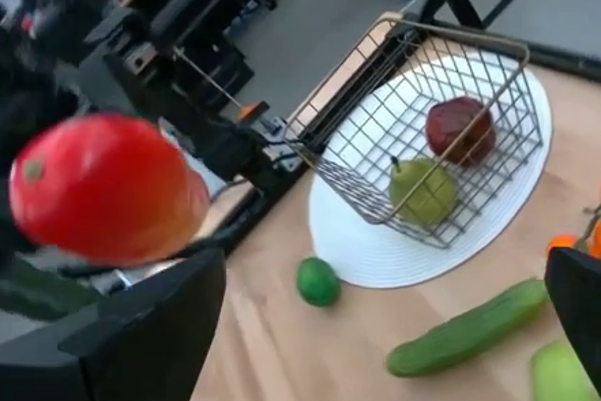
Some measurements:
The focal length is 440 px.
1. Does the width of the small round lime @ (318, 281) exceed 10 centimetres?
No.
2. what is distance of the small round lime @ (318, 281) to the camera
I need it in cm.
53.8
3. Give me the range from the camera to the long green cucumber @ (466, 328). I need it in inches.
15.5
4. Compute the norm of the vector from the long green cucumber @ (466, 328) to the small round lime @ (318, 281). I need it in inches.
8.0
